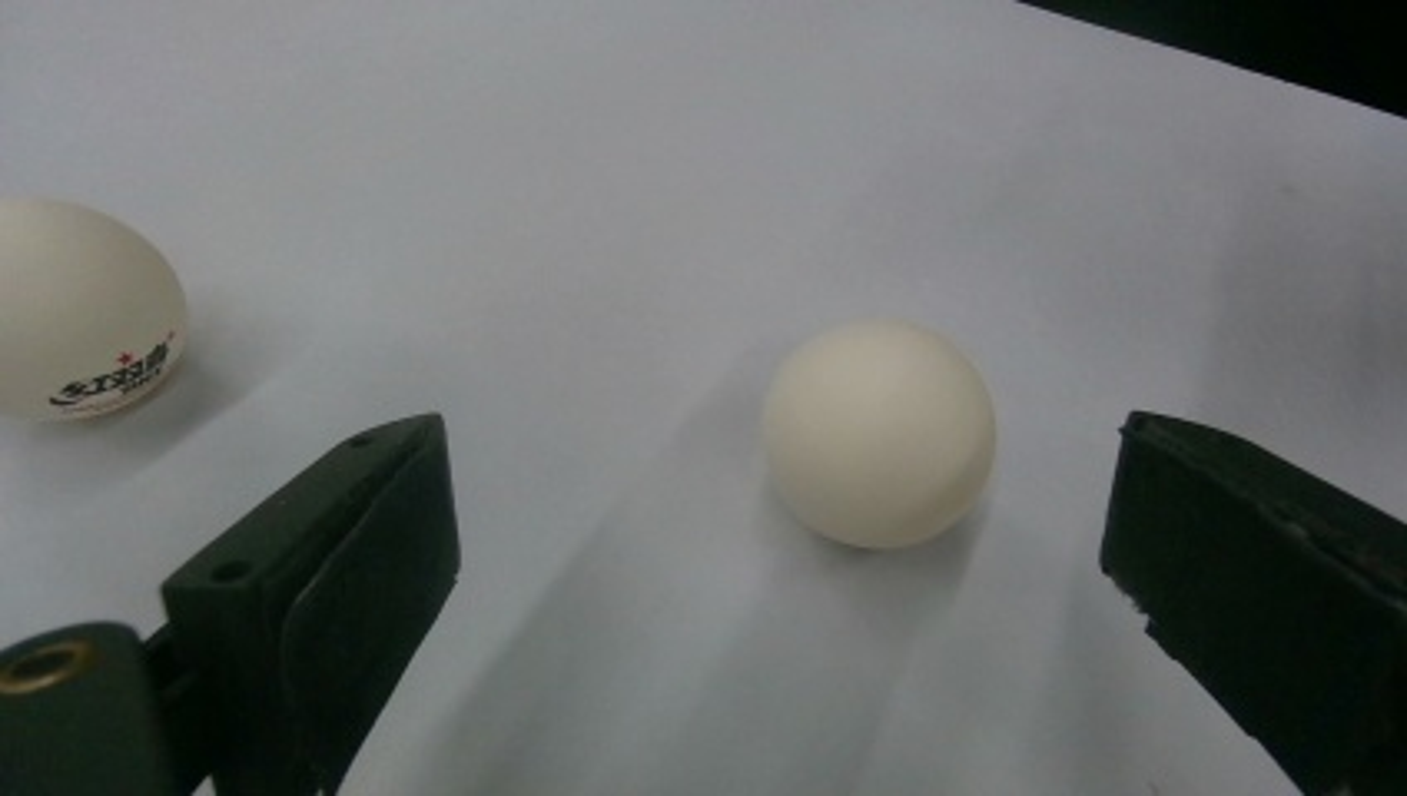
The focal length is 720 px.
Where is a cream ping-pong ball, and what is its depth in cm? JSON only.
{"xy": [91, 290], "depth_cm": 12.1}
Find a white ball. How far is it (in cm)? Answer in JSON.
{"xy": [877, 419], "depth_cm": 11.1}
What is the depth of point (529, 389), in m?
0.154
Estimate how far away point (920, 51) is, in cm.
27.8
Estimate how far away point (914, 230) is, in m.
0.202
